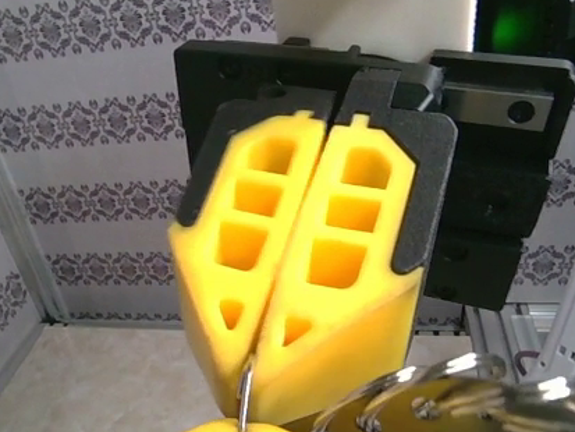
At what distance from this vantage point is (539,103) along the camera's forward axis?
0.138 metres

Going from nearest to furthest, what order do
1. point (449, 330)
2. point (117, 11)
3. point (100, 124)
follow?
point (117, 11) < point (100, 124) < point (449, 330)

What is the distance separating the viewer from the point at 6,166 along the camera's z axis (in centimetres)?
85.6

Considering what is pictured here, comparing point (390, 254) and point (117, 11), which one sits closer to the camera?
point (390, 254)

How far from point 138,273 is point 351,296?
0.885 meters

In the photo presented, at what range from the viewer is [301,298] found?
10.1 cm

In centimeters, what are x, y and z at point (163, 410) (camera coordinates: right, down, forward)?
(-17.4, 27.4, 74.6)

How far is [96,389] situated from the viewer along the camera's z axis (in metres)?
0.791

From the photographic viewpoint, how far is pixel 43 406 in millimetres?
772

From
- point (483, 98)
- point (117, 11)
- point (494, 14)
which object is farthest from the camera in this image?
point (117, 11)

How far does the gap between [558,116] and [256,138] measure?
74 mm

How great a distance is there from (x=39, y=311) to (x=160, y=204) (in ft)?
1.138

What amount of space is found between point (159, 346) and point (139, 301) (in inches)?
5.35

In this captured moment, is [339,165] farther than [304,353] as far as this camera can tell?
Yes

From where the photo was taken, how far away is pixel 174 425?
719 mm

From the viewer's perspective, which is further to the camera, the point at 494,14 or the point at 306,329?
the point at 494,14

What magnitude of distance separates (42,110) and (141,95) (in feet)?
0.535

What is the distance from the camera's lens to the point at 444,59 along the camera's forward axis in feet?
0.471

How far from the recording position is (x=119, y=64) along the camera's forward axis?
0.748 m

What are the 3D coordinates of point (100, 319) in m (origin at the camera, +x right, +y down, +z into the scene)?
(-0.351, 0.195, 0.997)

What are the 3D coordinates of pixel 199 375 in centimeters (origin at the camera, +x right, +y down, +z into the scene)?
(-13.1, 23.8, 79.7)

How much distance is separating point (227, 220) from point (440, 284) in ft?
0.257

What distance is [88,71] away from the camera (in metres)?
0.758
